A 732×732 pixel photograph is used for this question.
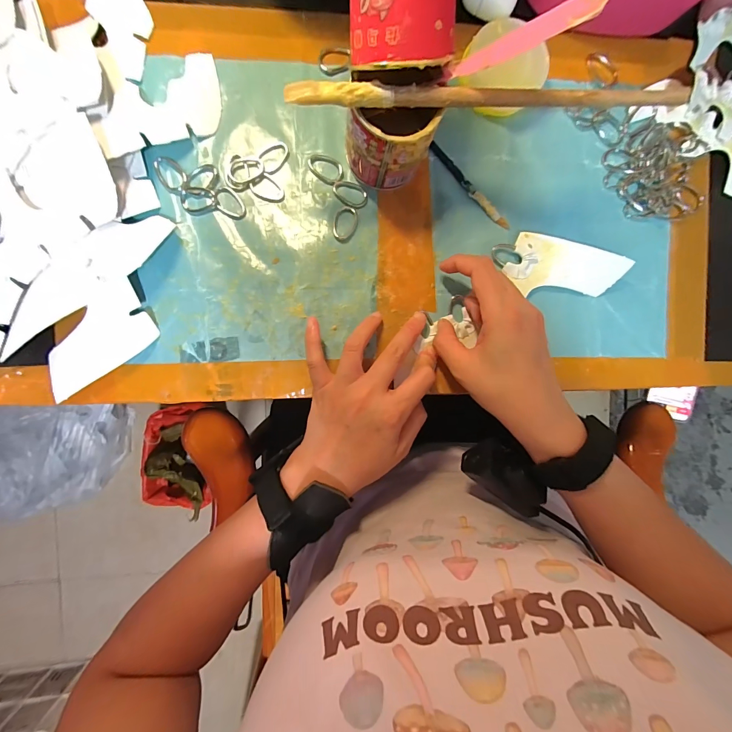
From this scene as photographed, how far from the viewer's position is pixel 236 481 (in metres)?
0.376

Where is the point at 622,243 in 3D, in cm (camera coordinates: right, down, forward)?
(24.0, -11.4, 31.8)

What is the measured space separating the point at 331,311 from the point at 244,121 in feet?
0.549

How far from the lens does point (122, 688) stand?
22.4cm

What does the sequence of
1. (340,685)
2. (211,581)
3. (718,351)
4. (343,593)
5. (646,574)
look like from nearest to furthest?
1. (340,685)
2. (343,593)
3. (646,574)
4. (211,581)
5. (718,351)

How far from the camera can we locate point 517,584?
188 millimetres

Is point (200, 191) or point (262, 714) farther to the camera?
point (200, 191)

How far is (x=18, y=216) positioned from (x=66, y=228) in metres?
0.026

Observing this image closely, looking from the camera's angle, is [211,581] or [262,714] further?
[211,581]

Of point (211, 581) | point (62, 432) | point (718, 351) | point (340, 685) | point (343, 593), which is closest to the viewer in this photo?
point (340, 685)

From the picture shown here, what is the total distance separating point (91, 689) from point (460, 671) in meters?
0.247

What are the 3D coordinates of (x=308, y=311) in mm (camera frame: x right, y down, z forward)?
(-49, -46, 289)

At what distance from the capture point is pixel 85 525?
0.995 meters

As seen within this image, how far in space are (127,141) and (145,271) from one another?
0.295 feet

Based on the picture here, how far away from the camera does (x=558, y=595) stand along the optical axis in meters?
0.179

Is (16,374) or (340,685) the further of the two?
(16,374)

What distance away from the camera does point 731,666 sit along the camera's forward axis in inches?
6.61

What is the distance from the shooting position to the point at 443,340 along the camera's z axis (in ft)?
0.908

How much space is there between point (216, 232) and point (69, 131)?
10.0cm

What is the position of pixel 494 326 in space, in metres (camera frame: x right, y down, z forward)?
(0.089, -0.028, 0.237)

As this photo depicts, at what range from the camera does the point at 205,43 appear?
10.46 inches

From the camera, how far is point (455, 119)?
290 millimetres

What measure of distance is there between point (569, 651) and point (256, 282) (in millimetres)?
304
